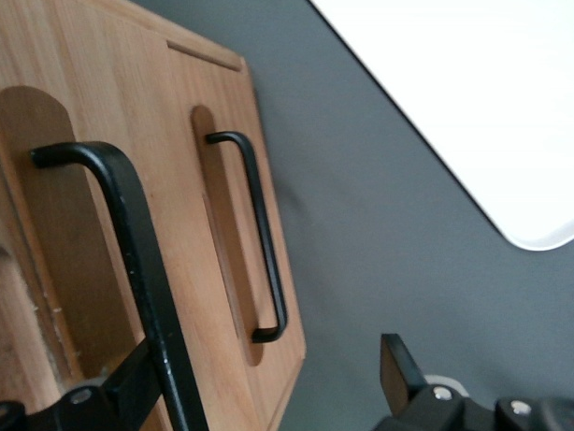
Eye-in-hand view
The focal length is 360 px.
How much distance separates the camera from the spot at pixel (480, 88)? No need to be exact.
It's roughly 33 cm from the lens.
Give an estimate of the distance between the spot at pixel (402, 249) and the beige tray at (476, 105). No need to be exact.
Close to 16 cm.
Depth reading at the spot at pixel (254, 168)? No need to be exact.
Looks like 27 cm.
Which one is more in the foreground, the spot at pixel (120, 154) or the spot at pixel (402, 249)?
The nearer one is the spot at pixel (120, 154).
How far away from the viewer does the spot at pixel (394, 308) sit? No need to be exact.
Estimated at 40 cm.
Need the closer of the beige tray at (476, 105) and the spot at pixel (286, 262) to the camera.
That would be the beige tray at (476, 105).
